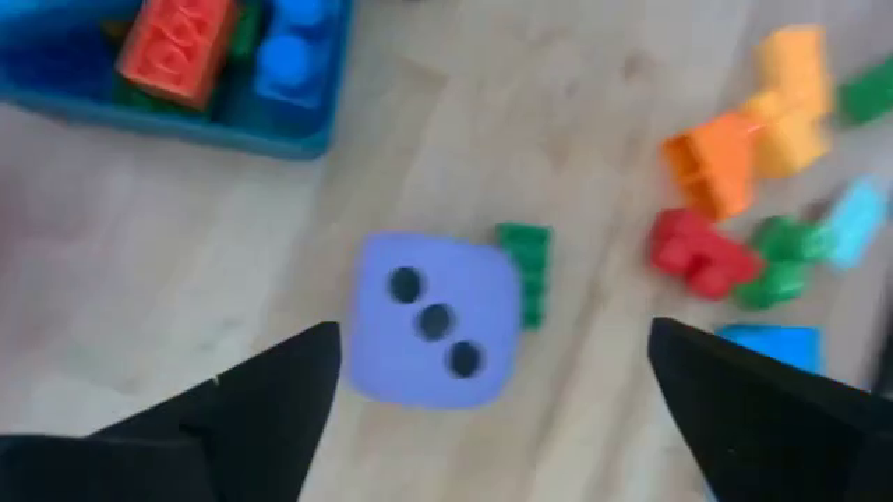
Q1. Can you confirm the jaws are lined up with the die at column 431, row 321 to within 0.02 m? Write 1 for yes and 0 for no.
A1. 0

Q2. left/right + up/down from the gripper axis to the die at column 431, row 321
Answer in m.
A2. 0.019 m left / 0.042 m down

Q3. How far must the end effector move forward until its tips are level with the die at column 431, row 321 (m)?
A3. 0.084 m

